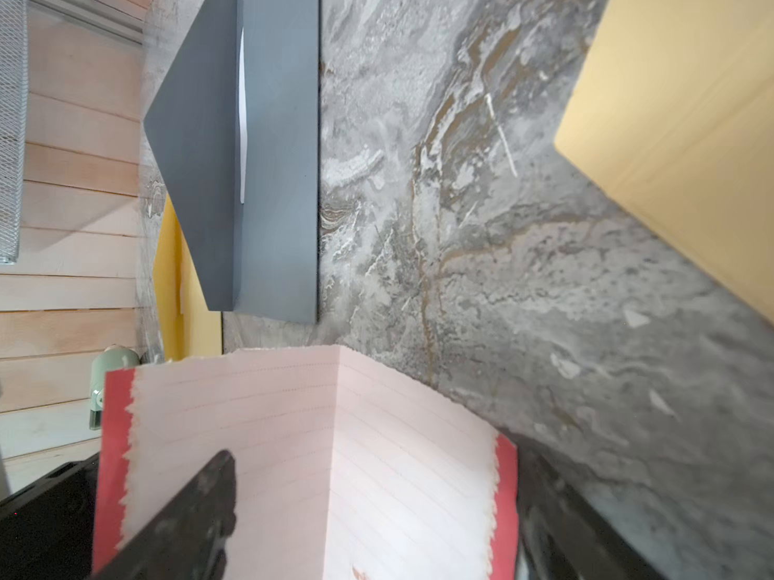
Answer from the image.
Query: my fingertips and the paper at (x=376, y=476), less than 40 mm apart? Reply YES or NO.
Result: YES
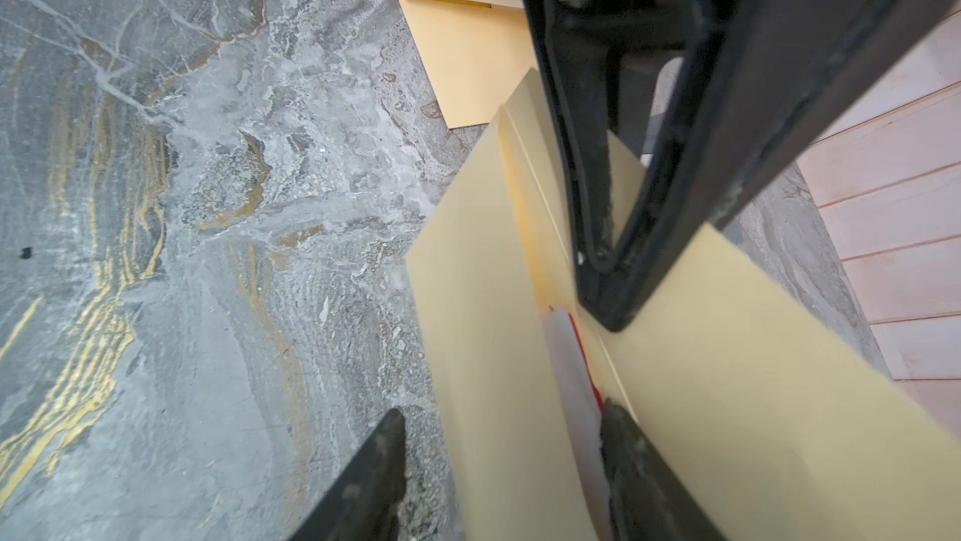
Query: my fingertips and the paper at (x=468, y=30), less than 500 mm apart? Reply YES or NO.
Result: YES
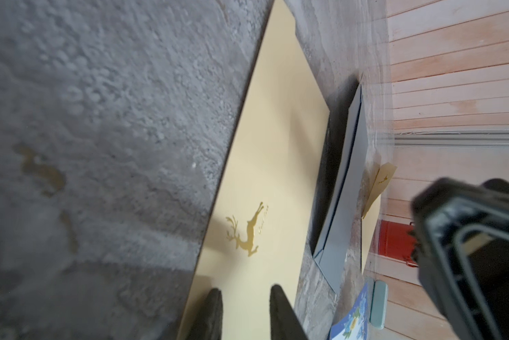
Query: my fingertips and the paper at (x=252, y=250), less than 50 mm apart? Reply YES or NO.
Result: YES
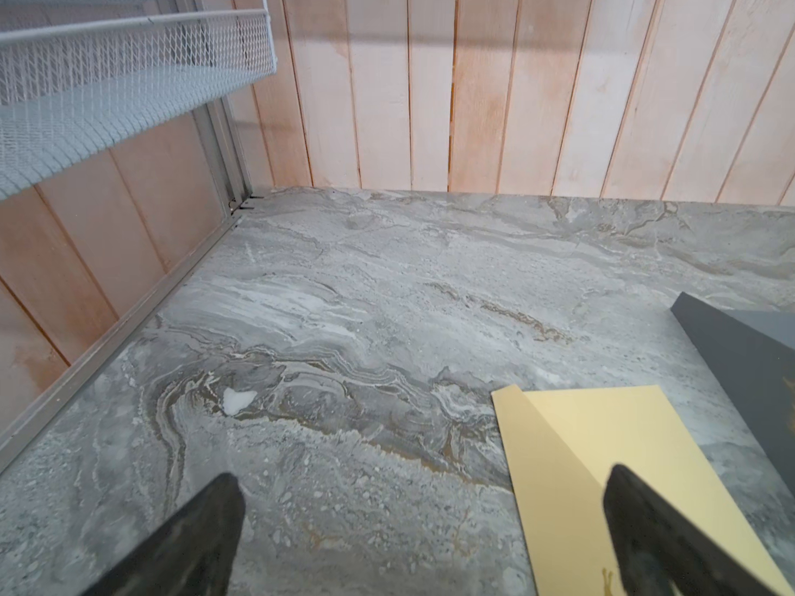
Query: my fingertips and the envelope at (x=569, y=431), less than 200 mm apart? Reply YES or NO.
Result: YES
